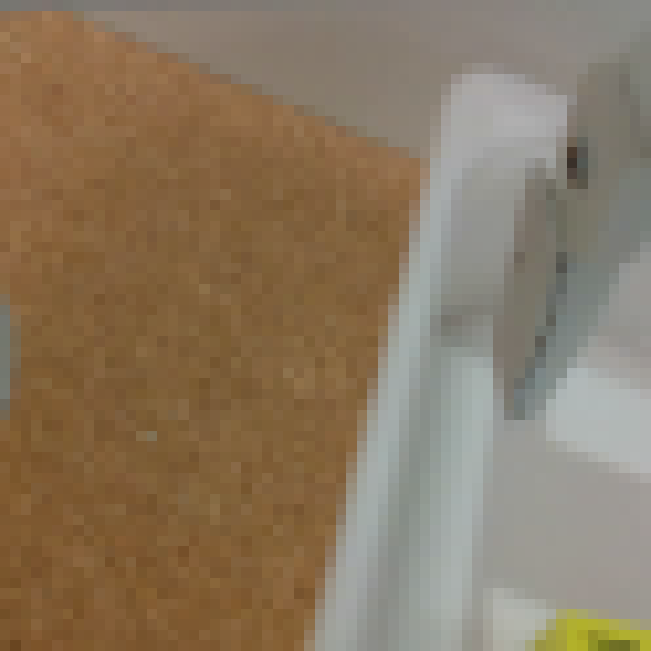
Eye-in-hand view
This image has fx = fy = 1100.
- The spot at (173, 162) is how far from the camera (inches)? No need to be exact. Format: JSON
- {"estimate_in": 20}
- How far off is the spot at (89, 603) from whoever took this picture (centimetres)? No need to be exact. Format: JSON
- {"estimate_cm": 36}
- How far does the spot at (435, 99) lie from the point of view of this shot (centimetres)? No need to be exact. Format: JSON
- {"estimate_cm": 56}
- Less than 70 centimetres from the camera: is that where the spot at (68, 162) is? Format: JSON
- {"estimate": true}
